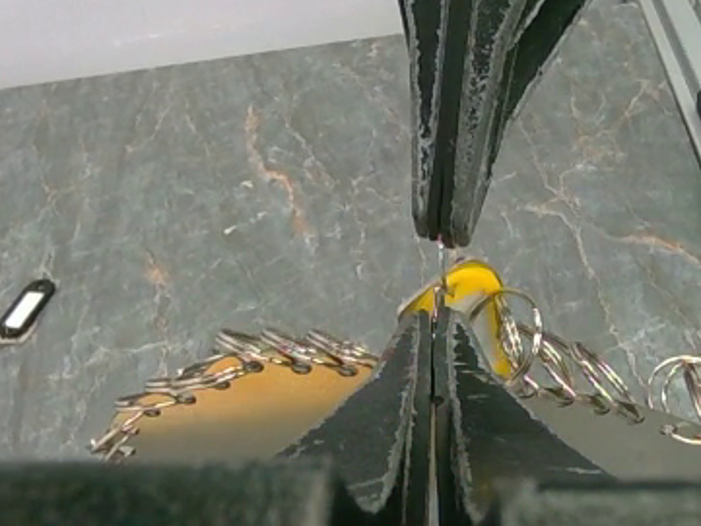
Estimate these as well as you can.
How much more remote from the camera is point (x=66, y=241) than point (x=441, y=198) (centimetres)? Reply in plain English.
It's 42.5 centimeters deeper.

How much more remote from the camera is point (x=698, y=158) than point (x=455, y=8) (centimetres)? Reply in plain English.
It's 35.1 centimeters deeper.

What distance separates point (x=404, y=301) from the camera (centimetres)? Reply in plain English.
Around 46.0 centimeters.

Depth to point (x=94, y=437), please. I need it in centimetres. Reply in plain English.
Estimated at 44.8 centimeters.

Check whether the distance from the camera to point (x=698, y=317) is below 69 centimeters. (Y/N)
Y

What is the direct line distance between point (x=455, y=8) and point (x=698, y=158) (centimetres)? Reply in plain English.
Somewhere around 41.2 centimeters.

